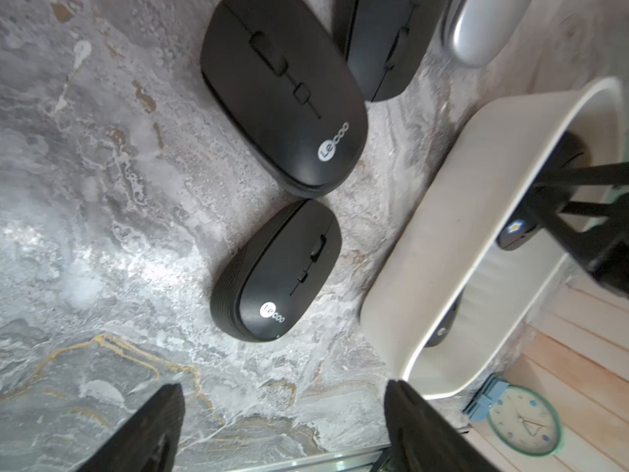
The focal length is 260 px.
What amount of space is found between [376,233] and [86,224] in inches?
7.48

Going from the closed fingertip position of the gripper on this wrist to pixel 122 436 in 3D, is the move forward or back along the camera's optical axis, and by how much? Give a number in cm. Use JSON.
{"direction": "back", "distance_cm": 3.2}

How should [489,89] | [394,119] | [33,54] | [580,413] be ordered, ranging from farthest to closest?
[580,413], [489,89], [394,119], [33,54]

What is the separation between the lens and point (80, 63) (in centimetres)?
9.1

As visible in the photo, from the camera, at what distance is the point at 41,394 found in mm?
123

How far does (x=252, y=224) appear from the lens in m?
0.158

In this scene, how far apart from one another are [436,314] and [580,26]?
0.909 ft

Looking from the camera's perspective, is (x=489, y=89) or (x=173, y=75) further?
(x=489, y=89)

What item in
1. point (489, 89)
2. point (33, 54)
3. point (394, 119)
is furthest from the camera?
point (489, 89)

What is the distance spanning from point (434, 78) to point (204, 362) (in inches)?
9.54

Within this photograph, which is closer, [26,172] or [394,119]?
[26,172]

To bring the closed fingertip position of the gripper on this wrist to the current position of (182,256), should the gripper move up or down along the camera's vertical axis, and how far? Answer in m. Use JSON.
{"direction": "up", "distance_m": 0.041}

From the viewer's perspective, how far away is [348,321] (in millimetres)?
248

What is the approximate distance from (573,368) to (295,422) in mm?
711

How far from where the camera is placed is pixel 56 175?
3.85 inches

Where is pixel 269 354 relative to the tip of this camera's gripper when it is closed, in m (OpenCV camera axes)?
(-0.025, 0.037, 0.114)

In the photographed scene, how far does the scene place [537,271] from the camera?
279mm

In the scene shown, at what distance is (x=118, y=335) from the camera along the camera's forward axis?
0.135 m

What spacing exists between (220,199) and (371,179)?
109 mm

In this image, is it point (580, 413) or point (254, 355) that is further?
point (580, 413)

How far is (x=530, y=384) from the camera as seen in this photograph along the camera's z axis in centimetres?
68.7

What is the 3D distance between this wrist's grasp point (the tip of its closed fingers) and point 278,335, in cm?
7.2

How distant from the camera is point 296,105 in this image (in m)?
0.117

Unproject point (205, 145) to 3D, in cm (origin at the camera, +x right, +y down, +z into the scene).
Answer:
(-5.5, -4.2, 12.7)

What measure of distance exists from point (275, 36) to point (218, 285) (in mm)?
117

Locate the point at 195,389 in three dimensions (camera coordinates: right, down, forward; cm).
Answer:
(-8.6, 10.4, 18.0)

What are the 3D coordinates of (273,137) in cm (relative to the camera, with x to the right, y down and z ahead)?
(-1.9, -4.1, 11.9)
